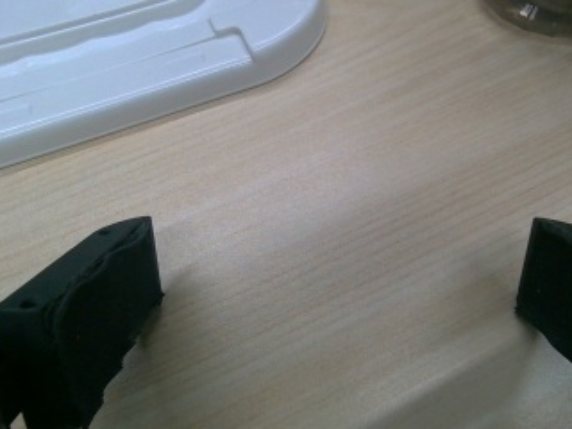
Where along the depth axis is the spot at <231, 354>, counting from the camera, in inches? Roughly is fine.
~4 inches

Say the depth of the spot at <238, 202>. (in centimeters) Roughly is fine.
~11 centimeters

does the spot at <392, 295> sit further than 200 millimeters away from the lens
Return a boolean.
False

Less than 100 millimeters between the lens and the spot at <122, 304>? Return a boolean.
True

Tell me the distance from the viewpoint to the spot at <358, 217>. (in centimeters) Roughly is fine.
~11 centimeters

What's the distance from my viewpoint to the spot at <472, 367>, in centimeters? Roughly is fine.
~9 centimeters

